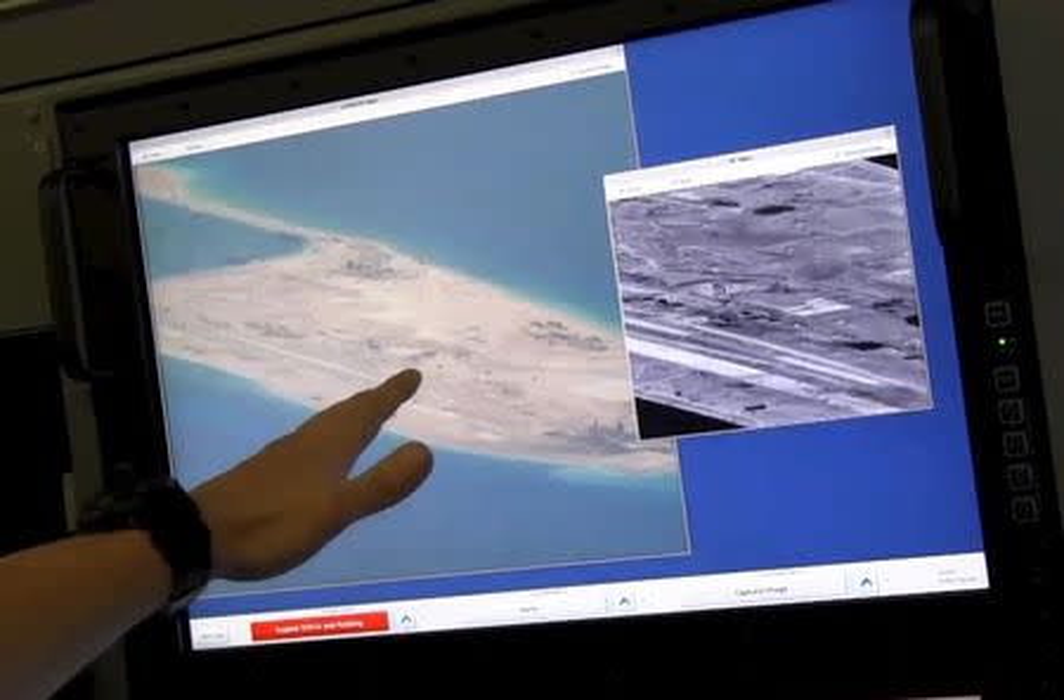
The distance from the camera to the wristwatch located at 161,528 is 3.8 ft.
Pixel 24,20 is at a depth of 5.3 ft.
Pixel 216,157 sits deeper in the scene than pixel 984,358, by 0.7 ft.
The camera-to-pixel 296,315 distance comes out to 4.9 ft.
